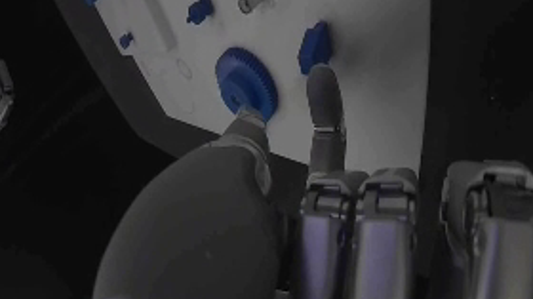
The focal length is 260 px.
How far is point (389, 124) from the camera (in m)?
0.16
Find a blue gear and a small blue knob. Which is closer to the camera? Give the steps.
Blue gear: pixel (240, 77), depth ≈ 20.5 cm
Small blue knob: pixel (200, 10), depth ≈ 18.4 cm
Depths: 18.4 < 20.5
Answer: small blue knob
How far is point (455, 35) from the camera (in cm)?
10.8
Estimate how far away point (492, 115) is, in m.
0.12
